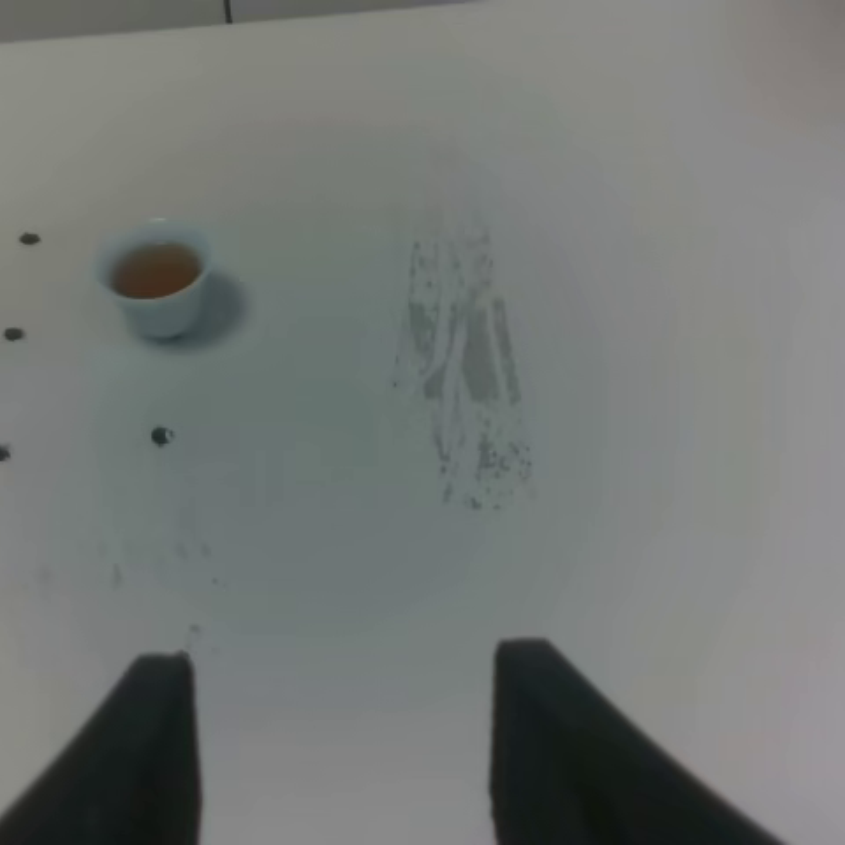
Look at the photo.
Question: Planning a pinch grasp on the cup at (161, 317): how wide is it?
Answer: 5.1 cm.

